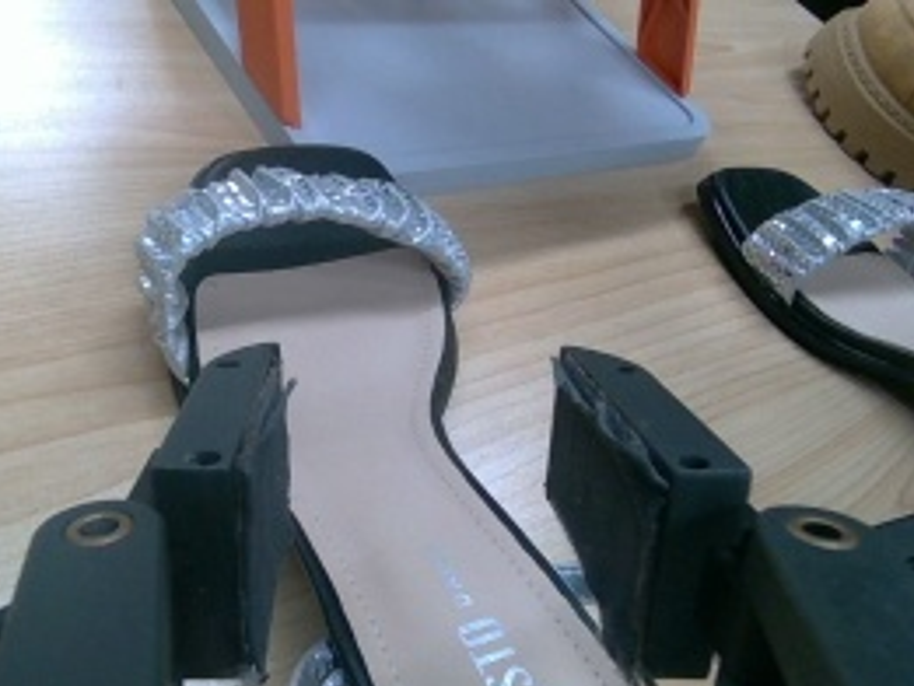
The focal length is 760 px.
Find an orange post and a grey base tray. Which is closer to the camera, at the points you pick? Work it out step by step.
Orange post: at (667, 61), depth: about 39.6 cm
Grey base tray: at (492, 92), depth: about 34.4 cm
Depths: 34.4 < 39.6
Closer: grey base tray
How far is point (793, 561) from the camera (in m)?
0.068
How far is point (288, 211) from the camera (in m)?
0.198
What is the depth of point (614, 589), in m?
0.091
